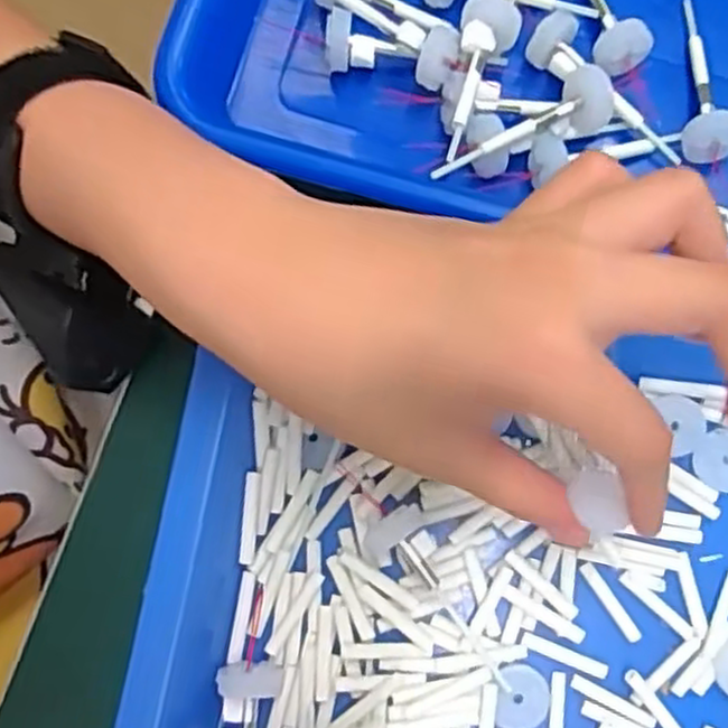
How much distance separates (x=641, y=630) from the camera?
263 millimetres

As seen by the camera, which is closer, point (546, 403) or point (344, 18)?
point (546, 403)

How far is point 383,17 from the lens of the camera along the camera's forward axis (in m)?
0.309

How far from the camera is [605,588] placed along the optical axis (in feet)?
0.876

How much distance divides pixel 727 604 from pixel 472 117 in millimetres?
192

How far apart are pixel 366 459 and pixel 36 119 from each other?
0.140 metres

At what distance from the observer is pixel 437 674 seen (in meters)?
0.261

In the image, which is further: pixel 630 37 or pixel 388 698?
pixel 630 37

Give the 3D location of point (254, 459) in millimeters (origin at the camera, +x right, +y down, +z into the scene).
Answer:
(-35, 32, 276)

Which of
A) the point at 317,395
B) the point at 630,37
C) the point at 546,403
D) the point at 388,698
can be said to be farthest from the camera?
the point at 630,37

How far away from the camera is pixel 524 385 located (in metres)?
0.188

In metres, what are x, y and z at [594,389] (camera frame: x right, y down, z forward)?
(0.055, 0.006, 0.191)

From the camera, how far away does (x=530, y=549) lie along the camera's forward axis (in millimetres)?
269

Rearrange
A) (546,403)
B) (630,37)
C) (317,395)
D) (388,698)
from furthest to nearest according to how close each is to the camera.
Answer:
(630,37) > (388,698) > (317,395) > (546,403)

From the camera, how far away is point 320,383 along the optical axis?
0.209 metres

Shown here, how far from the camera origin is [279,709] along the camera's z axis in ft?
0.851

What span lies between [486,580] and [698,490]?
0.264ft

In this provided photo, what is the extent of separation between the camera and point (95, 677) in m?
0.291

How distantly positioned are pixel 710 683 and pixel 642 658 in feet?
0.080

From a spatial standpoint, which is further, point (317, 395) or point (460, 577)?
point (460, 577)

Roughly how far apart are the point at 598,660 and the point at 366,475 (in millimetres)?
100

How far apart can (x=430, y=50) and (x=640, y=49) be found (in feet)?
0.252

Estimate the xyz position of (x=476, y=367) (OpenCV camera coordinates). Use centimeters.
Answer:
(2.7, 0.1, 19.1)
